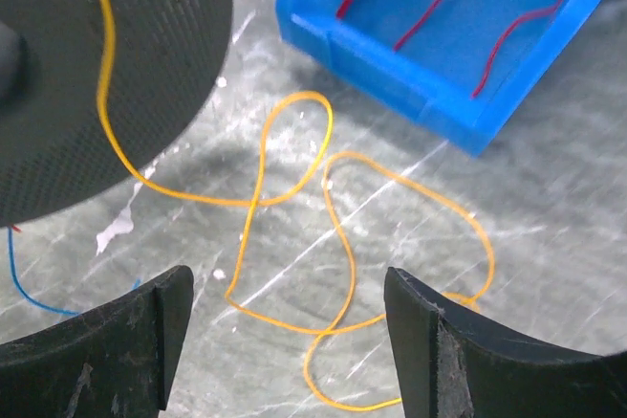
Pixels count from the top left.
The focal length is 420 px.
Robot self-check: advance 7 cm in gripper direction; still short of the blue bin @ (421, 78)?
yes
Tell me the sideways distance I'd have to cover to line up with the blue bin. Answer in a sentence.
Laterally, the blue bin lies away from the gripper tips by 7.2 cm to the right.
